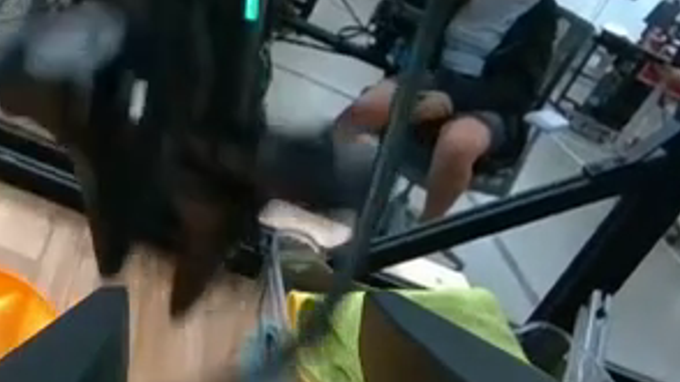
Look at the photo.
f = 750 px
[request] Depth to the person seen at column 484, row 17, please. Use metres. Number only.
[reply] 2.720
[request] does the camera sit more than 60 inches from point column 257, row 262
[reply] No.
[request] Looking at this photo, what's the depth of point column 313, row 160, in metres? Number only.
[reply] 0.269
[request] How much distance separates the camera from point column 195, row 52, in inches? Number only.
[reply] 9.4
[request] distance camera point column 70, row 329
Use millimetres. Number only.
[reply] 84
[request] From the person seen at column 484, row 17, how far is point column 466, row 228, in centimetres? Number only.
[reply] 220.0
